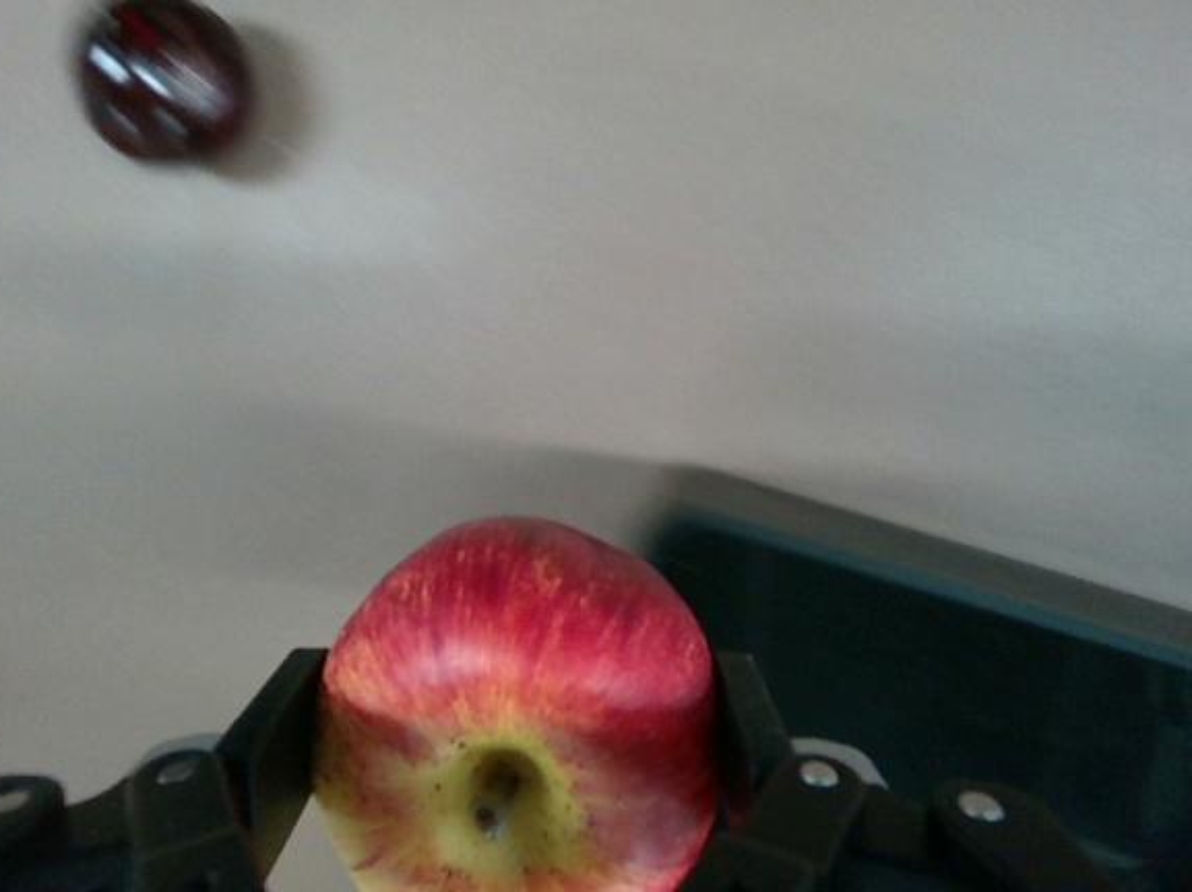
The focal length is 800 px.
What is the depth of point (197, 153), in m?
0.29
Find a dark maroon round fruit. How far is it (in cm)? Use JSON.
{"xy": [162, 73], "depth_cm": 26.8}
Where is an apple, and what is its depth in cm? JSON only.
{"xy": [517, 667], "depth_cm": 12.5}
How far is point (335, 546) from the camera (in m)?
0.34
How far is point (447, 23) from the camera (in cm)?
30.1
